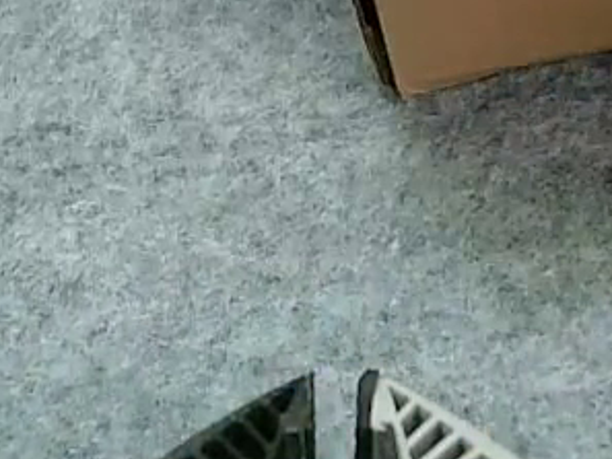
the surface at x=559, y=303 camera depth = 16 centimetres
the surface at x=122, y=13 depth value = 21 centimetres
depth to the surface at x=149, y=348 = 18 centimetres
the surface at x=596, y=359 z-depth = 16 centimetres
measured depth of the surface at x=485, y=38 = 17 centimetres
Euclidean distance the surface at x=559, y=303 to the surface at x=608, y=266 = 1 centimetre
camera depth of the surface at x=429, y=64 = 17 centimetres
the surface at x=608, y=266 depth (from camera) = 16 centimetres
